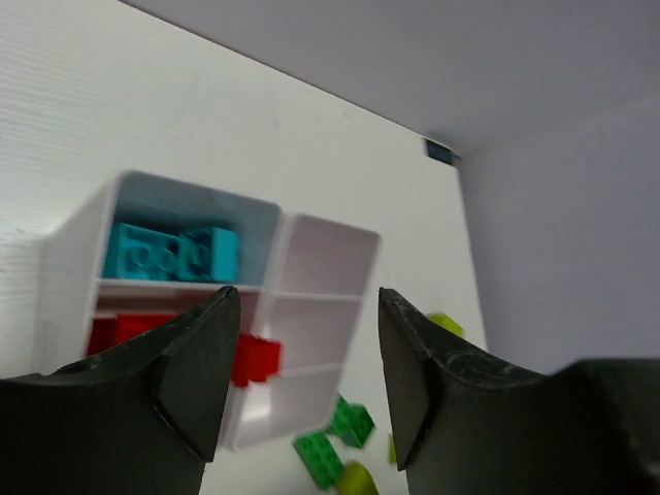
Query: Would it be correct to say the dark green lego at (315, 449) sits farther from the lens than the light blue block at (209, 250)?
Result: yes
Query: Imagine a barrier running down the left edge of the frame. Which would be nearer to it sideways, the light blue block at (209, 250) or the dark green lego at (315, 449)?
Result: the light blue block
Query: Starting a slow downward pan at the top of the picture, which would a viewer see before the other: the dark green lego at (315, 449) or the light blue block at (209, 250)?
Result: the light blue block
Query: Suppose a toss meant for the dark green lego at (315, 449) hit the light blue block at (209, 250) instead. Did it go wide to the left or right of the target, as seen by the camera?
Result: left
